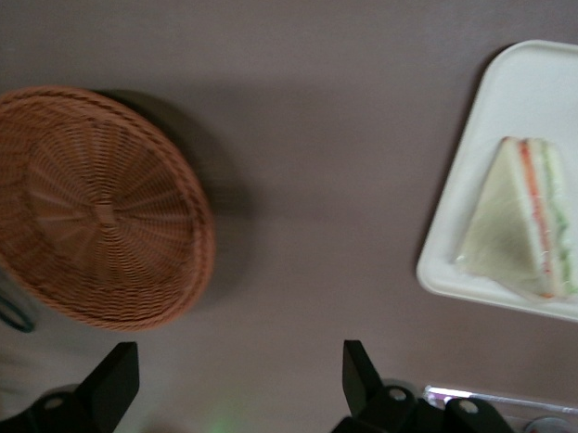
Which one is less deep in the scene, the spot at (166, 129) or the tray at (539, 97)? the tray at (539, 97)
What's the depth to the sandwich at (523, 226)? 36.4 centimeters
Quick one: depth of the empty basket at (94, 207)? 43.2 centimeters
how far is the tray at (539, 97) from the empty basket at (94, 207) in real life 48.6 centimeters
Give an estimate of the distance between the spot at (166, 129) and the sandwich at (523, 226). 39.0 centimeters
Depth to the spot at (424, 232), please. 40.1 centimeters
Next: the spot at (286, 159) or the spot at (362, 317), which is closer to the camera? the spot at (286, 159)
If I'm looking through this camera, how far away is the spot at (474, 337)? 44.8 centimeters
